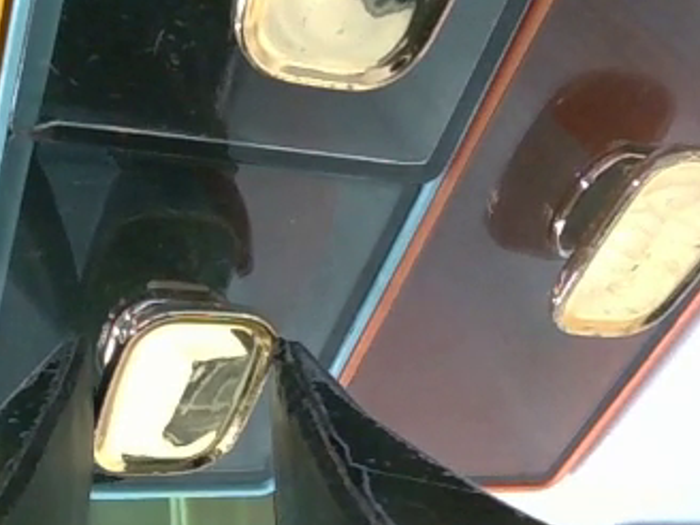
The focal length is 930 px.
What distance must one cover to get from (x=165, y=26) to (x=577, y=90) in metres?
0.069

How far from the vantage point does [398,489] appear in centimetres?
8.8

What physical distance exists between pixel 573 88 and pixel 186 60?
0.210ft

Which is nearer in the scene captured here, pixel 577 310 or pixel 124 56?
pixel 124 56

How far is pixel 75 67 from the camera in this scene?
111mm

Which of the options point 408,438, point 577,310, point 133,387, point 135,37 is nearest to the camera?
point 135,37

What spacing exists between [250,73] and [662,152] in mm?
67

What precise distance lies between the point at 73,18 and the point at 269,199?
0.044 metres

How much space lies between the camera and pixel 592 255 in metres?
0.159

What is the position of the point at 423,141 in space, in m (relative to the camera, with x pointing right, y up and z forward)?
(0.011, 0.018, 0.144)

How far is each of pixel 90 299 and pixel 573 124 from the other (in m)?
0.081

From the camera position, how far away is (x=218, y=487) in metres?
0.180

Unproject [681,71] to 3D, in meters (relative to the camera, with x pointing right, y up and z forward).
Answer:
(0.051, 0.030, 0.155)

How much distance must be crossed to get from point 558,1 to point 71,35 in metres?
0.069

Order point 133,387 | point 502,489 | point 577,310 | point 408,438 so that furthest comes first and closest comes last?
1. point 502,489
2. point 408,438
3. point 577,310
4. point 133,387

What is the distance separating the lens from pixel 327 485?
0.287ft

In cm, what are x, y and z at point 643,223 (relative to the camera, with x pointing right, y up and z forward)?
(4.6, 0.6, 15.7)

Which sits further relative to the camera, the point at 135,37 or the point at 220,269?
the point at 220,269

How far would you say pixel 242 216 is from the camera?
5.49 inches

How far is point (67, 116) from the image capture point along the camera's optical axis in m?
0.115

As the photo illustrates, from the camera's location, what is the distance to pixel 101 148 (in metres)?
0.121

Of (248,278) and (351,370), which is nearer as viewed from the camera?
(248,278)

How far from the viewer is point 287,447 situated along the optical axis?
0.117 metres
